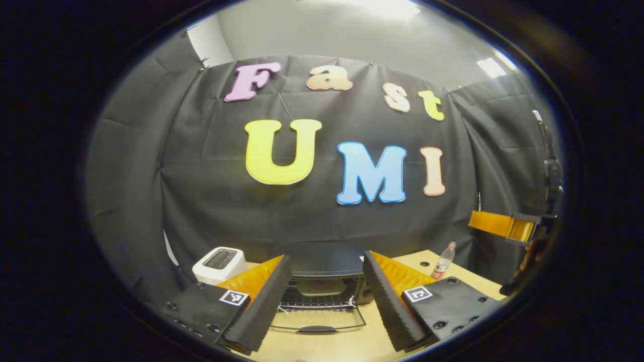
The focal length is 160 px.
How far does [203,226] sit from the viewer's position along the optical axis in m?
0.627

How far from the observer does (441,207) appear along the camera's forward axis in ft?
2.586

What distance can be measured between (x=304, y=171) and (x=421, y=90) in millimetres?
1019

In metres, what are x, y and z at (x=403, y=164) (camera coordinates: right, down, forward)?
(0.421, -0.121, 0.754)

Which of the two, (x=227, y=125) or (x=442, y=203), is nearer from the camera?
(x=227, y=125)

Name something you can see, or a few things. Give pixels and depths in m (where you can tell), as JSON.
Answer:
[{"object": "table", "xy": [352, 347]}, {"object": "white toaster", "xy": [219, 263], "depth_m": 0.408}, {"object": "plastic water bottle", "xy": [443, 261]}, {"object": "black electric oven", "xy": [322, 274], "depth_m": 0.374}]

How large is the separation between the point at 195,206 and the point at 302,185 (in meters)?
0.567

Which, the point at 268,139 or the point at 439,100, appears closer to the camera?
the point at 268,139

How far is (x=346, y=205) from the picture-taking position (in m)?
0.732

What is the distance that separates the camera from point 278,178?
26.67 inches

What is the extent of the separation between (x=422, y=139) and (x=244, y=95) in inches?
41.00

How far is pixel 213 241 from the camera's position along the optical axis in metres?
0.641

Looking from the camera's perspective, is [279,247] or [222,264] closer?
[222,264]

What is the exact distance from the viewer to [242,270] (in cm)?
47.7

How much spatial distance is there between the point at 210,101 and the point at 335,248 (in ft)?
3.432

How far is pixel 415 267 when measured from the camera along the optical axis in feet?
1.950

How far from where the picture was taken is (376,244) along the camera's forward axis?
0.742 m

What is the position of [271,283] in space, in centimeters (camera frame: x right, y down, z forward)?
(-3.6, 7.9, 8.9)
